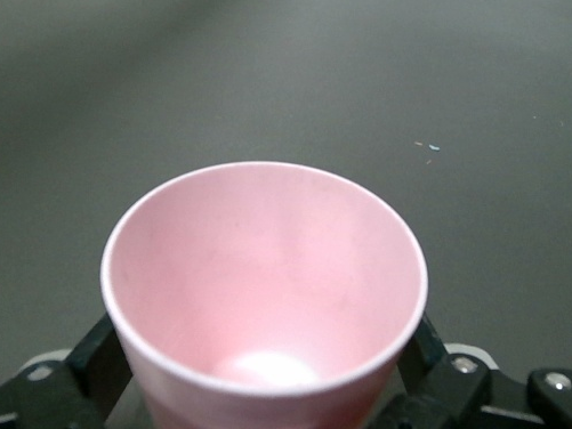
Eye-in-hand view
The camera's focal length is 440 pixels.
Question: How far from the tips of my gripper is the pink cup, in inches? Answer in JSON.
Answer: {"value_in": 0.9}

